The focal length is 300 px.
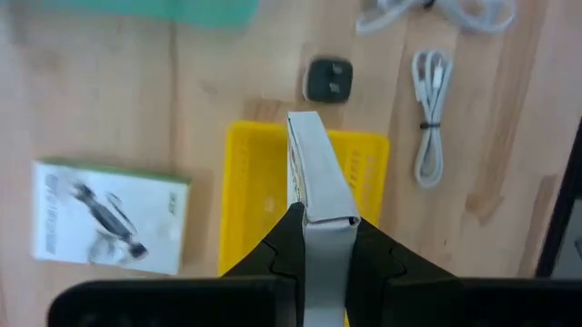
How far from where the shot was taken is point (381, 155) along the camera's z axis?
0.797 feet

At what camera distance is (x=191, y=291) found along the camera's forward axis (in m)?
0.03

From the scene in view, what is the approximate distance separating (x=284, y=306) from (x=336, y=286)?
1.82 inches

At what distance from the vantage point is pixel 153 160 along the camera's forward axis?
250mm

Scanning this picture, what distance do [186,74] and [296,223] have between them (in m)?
0.20

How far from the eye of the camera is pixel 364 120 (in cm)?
25.9

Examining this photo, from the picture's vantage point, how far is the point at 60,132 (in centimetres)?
23.8

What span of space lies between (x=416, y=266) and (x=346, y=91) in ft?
0.56

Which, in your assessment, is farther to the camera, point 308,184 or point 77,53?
point 77,53

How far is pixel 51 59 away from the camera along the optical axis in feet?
0.74

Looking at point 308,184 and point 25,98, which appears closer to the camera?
point 308,184

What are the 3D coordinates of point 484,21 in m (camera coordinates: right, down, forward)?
(0.164, -0.125, 0.251)

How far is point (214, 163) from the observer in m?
0.26

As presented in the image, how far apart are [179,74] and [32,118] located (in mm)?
123

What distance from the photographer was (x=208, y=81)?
0.790 feet

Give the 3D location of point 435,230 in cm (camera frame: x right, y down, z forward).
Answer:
(13.9, 6.3, 28.8)

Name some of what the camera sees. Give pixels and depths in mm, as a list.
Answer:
- yellow bin (245, 209): 264 mm

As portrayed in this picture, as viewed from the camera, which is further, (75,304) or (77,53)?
(77,53)
